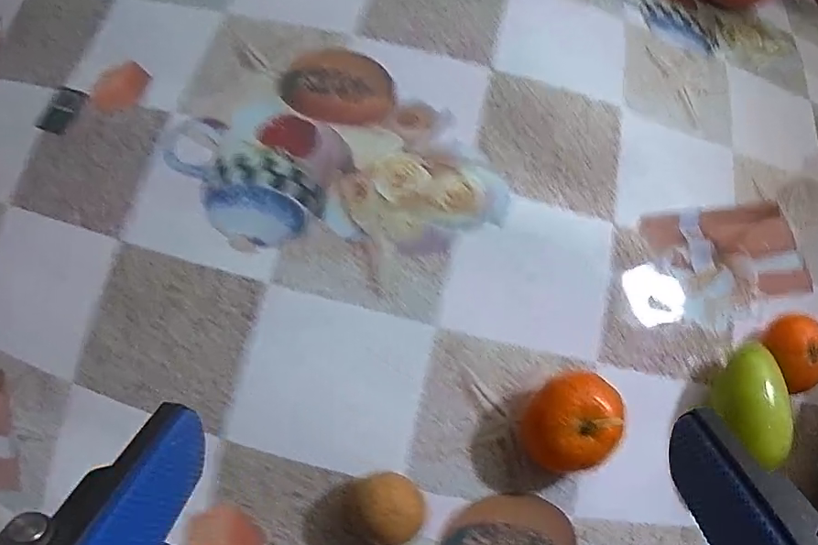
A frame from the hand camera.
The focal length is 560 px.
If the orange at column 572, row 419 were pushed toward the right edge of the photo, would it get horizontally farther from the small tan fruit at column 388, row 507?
yes
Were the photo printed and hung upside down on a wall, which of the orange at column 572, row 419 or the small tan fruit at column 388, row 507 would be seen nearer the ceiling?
the small tan fruit
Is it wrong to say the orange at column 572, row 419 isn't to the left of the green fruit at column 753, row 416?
yes
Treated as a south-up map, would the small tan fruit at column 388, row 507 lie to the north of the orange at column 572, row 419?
yes
